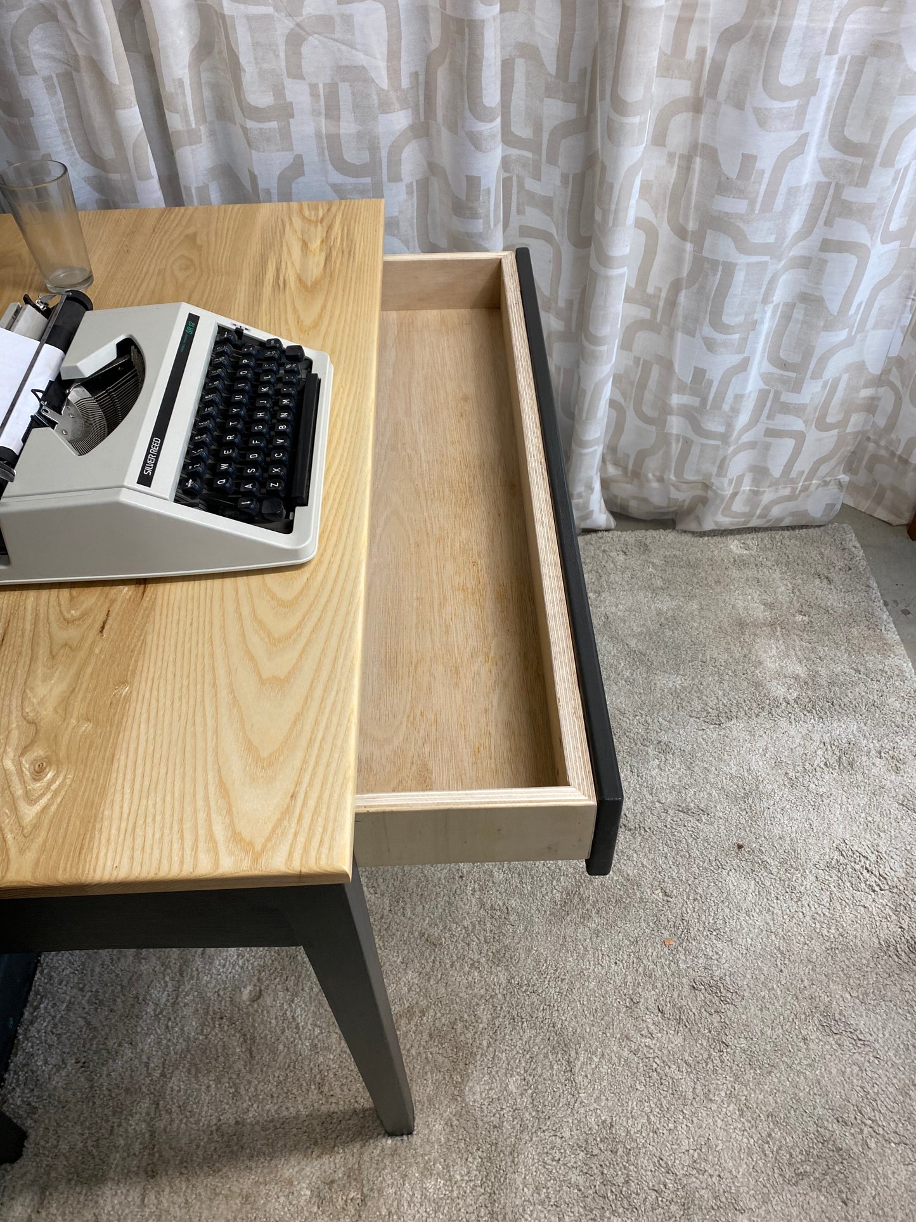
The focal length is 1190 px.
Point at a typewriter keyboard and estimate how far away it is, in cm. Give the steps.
Location: (251, 432)
Edges: (242, 519), (264, 341)
Size in the image = √((264 − 242)² + (519 − 341)²) = 179 px
Physical size ≈ 22.4 cm
Distance = focal length × physical size ÷ size in the image = 1190 × 22.4 ÷ 179 = 148.9 cm
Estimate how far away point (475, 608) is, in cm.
178.4
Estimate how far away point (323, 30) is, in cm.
198.1
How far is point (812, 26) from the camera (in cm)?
194.5
